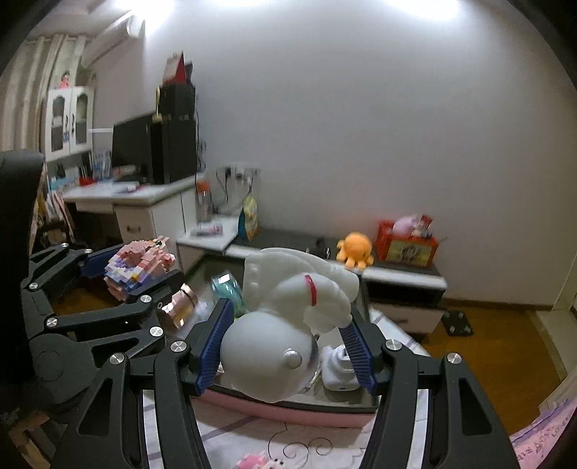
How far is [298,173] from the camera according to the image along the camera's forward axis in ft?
3.91

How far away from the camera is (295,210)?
1.29 meters

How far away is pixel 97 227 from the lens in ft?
5.49

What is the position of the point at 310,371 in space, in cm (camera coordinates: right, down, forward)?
(1.1, 5.4, 8.6)

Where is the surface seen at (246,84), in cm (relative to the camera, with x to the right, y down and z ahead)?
(-21.4, -92.4, 100.6)

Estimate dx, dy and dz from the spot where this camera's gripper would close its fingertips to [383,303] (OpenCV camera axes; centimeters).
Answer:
(47.8, 23.3, 84.7)

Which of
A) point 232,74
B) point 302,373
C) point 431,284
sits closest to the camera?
point 302,373

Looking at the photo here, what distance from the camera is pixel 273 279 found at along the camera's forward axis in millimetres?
98

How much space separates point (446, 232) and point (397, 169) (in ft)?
1.73

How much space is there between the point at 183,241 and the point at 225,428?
3.518 feet

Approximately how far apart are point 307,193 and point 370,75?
78.6 centimetres

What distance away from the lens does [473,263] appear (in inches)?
45.36

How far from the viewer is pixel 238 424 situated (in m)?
0.17

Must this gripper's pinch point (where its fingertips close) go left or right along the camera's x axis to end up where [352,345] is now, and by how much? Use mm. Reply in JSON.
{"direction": "right", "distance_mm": 30}

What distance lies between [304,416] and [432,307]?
3.559 ft

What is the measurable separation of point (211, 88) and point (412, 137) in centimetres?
120.0

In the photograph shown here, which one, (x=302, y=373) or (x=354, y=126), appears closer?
(x=302, y=373)

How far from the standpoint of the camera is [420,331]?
101.7 cm

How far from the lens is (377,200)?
1159mm

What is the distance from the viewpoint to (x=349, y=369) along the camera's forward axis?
202 mm

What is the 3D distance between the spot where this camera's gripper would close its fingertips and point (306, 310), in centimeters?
4.2

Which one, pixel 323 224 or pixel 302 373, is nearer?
pixel 302 373

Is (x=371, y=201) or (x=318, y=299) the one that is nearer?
(x=318, y=299)

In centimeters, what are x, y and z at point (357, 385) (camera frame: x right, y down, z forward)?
(8.2, 15.3, 20.2)

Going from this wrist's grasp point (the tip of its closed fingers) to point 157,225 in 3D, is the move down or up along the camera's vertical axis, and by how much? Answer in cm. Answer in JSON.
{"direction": "up", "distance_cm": 14.1}

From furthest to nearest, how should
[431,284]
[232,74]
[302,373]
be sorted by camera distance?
[232,74] > [431,284] > [302,373]

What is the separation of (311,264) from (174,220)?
3.756 ft
